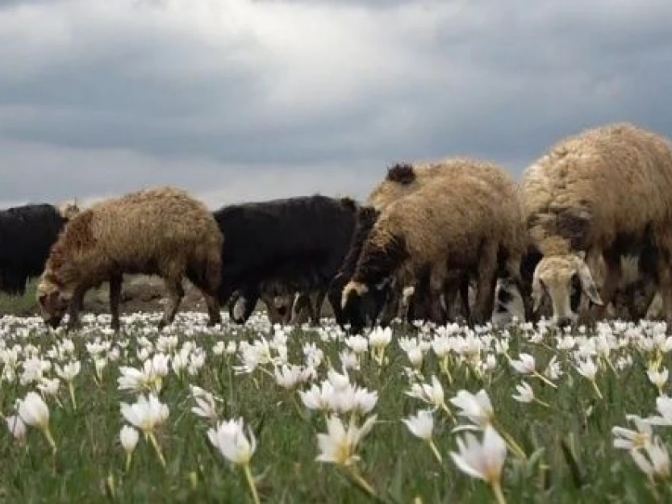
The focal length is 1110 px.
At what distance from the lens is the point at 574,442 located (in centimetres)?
400

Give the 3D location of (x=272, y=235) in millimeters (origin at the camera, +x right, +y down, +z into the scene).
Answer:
(-1588, -402, 27682)

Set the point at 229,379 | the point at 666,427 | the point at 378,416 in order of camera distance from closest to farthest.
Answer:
the point at 666,427
the point at 378,416
the point at 229,379

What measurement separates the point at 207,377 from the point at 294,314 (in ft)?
69.3

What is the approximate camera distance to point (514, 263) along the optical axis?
21293 millimetres

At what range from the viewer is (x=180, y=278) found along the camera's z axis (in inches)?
932

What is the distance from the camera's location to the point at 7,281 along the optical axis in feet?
92.7

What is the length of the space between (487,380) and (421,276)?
12762mm

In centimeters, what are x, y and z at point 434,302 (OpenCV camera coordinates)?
(173, 89, 1955)

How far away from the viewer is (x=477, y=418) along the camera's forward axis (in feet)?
11.1

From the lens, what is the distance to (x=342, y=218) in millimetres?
27860

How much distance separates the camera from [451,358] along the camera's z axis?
8440 mm

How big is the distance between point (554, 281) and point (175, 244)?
10344 millimetres

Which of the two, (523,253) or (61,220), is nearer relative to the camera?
(523,253)

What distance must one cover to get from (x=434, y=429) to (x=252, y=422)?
4.54ft

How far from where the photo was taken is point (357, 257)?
19.7 meters

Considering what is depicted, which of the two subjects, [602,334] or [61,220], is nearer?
[602,334]

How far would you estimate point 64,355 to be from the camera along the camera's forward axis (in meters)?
11.3

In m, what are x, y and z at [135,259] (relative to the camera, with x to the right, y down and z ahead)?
(-4.25, 0.15, 23.47)

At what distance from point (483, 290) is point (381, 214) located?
2.29 m

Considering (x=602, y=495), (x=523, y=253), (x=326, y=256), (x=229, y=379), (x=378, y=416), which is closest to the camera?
(x=602, y=495)

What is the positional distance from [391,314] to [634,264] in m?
4.25

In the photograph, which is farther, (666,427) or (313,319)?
(313,319)
